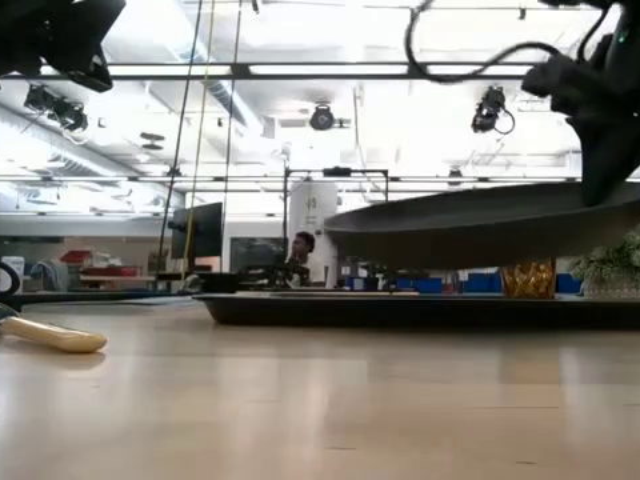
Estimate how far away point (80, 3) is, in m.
0.362
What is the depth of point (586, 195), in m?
0.394
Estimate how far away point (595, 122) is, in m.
0.361
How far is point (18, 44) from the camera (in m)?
0.347
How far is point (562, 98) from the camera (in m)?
0.422
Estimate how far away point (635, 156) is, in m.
0.368
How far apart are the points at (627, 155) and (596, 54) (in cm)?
9.6
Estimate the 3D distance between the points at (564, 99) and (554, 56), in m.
0.042
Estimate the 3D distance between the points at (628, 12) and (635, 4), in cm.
0.7
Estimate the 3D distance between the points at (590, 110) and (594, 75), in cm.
4.9
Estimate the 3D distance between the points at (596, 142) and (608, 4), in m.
0.110
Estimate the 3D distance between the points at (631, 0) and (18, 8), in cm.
47.2
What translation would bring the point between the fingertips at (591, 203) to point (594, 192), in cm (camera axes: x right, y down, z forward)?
-0.3, -0.9, -1.0
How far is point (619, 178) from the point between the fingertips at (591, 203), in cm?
3.1
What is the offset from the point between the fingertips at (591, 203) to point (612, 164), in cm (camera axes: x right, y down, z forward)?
0.5, -3.1, -2.6
